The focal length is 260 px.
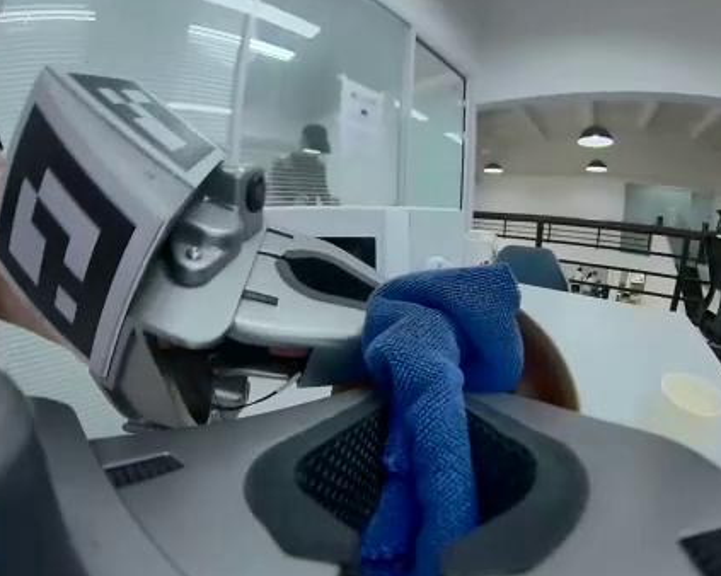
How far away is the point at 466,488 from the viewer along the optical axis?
0.071 metres

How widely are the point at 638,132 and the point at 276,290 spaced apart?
5325 mm

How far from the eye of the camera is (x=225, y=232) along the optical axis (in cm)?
9.1

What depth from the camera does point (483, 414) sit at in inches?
3.01

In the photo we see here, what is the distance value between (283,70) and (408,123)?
2.784ft

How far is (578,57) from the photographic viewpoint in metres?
1.110

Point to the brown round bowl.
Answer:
(547,365)

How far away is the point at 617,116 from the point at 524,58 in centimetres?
287.6

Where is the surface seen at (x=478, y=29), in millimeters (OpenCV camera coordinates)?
(957, -2400, 1526)

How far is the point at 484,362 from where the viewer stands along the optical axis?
0.095m

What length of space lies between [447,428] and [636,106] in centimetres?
524.2

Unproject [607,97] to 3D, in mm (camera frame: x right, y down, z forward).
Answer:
(1960, -1560, 1145)

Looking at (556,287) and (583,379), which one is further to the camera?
(556,287)

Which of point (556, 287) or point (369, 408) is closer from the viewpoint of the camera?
point (369, 408)

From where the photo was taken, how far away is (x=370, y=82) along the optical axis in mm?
1201

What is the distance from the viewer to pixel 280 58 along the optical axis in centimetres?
89.4

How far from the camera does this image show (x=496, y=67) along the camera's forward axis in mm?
1619

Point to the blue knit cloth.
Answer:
[442,328]
